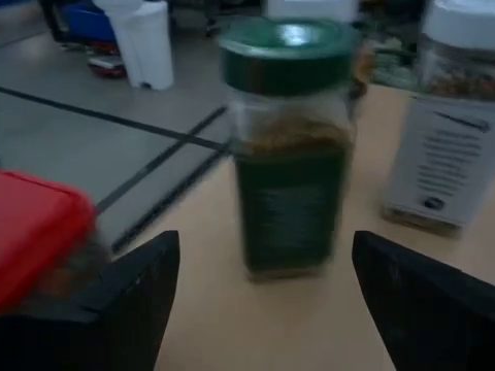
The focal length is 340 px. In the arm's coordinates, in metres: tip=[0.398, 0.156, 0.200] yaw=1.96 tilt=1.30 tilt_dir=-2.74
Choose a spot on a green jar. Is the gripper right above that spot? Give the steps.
Green jar: at (289, 144)
Going straight down, the gripper lands at: (267, 336)
Offset right in the image ≈ 0.009 m
Offset up in the image ≈ 0.022 m
Image right, in the arm's axes = (cos(yaw), sin(yaw)) = (cos(1.96), sin(1.96)) = (-0.379, 0.925)
Image up, in the arm's axes = (-sin(yaw), cos(yaw)) = (-0.925, -0.379)
Move = offset right · image right + offset up · image up = 0.009 · (-0.379, 0.925) + 0.022 · (-0.925, -0.379) = (-0.024, 0.000) m
Target = tip + move = (0.398, 0.156) + (-0.024, 0.000) = (0.374, 0.156) m
Length of the move = √((-0.024)² + 0.000²) = 0.024 m
Lined up (within 0.02 m)? 0.024 ≥ 0.02, so no
